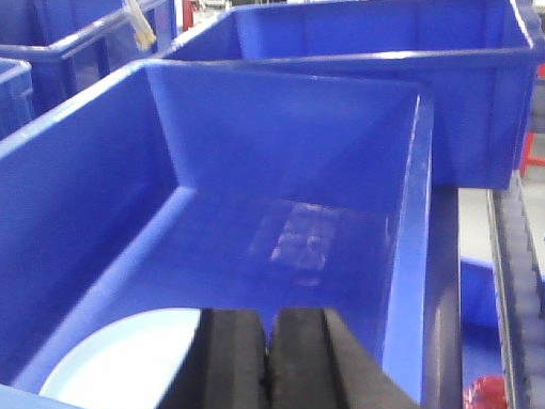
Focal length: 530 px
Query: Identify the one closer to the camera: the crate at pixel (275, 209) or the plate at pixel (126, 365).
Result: the plate
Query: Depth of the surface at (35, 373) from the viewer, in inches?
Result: 17.3in
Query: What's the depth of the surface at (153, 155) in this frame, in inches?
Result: 27.2in
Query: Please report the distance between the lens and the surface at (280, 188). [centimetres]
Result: 67.6cm
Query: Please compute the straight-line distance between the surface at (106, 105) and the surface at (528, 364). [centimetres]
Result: 48.8cm
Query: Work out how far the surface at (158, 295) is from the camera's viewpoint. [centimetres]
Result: 52.7cm
